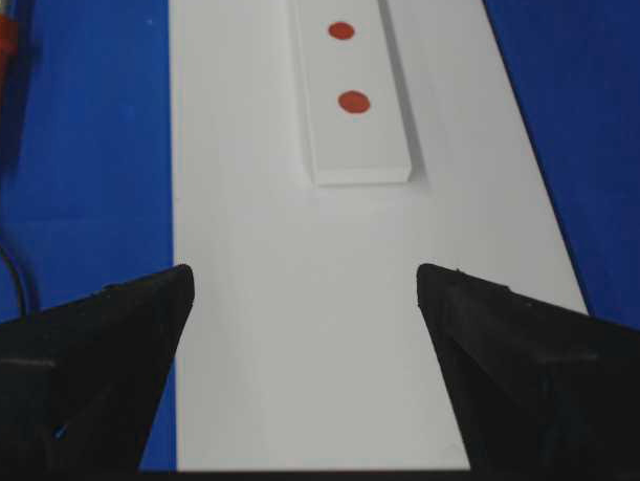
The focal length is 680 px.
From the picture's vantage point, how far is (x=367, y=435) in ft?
1.079

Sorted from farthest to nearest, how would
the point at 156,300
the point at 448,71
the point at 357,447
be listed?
the point at 448,71 > the point at 357,447 > the point at 156,300

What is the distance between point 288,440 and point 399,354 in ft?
0.239

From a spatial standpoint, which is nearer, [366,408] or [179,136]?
[366,408]

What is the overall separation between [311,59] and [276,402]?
221mm

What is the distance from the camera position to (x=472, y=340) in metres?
0.118

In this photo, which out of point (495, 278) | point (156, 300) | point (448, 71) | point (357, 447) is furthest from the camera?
point (448, 71)

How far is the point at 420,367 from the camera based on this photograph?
350mm

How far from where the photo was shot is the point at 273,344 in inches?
13.77

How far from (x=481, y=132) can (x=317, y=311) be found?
6.61 inches

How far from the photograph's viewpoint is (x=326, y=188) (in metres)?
0.403

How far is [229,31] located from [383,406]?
27.3cm

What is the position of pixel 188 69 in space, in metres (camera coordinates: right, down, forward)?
(-0.086, -0.111, 0.443)

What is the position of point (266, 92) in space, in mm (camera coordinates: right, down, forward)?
(-34, -95, 438)

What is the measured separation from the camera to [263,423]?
0.328m

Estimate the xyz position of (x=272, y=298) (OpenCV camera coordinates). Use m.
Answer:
(-0.025, 0.031, 0.363)

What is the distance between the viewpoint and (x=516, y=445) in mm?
119

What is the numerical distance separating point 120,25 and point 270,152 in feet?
0.484

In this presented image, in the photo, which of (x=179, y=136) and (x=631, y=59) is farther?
(x=631, y=59)

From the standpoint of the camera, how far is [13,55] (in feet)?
1.441

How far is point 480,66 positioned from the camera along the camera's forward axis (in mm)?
469

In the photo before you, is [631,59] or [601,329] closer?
[601,329]

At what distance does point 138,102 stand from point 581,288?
0.952 ft
